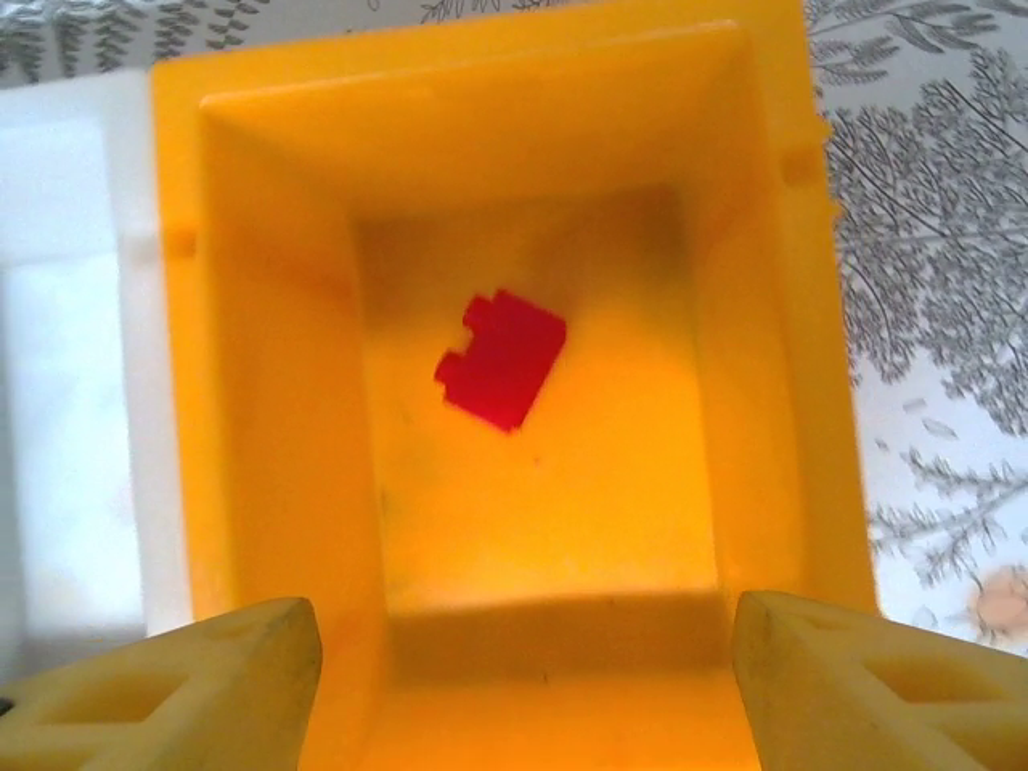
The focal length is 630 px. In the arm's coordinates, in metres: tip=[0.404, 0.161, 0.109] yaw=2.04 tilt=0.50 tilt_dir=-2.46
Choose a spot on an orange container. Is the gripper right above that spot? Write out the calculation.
Orange container: pixel (522, 590)
Spot straight below the gripper: (557, 521)
Gap right in the image ≈ -0.011 m
Gap up in the image ≈ -0.019 m
Image right, in the arm's axes = (cos(yaw), sin(yaw)) = (cos(2.04), sin(2.04)) = (-0.452, 0.892)
Image up, in the arm's axes = (-sin(yaw), cos(yaw)) = (-0.892, -0.452)
Move = gap right × image right + gap up × image up = -0.011 × (-0.452, 0.892) + (-0.019) × (-0.892, -0.452) = (0.022, -0.001) m
New position = tip + move = (0.404, 0.161) + (0.022, -0.001) = (0.426, 0.160) m
Length of the move = √(0.022² + (-0.001)²) = 0.022 m
Lined up (within 0.02 m)? 0.022 ≥ 0.02, so no
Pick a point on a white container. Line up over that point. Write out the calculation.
White container: pixel (93, 582)
Spot straight below the gripper: (557, 521)
Gap right in the image ≈ -0.148 m
Gap up in the image ≈ -0.020 m
Image right, in the arm's axes = (cos(yaw), sin(yaw)) = (cos(2.04), sin(2.04)) = (-0.452, 0.892)
Image up, in the arm's axes = (-sin(yaw), cos(yaw)) = (-0.892, -0.452)
Move = gap right × image right + gap up × image up = -0.148 × (-0.452, 0.892) + (-0.020) × (-0.892, -0.452) = (0.085, -0.123) m
New position = tip + move = (0.404, 0.161) + (0.085, -0.123) = (0.489, 0.038) m
Length of the move = √(0.085² + (-0.123)²) = 0.150 m
Lined up before the move (within 0.02 m)? 0.150 ≥ 0.02, so no
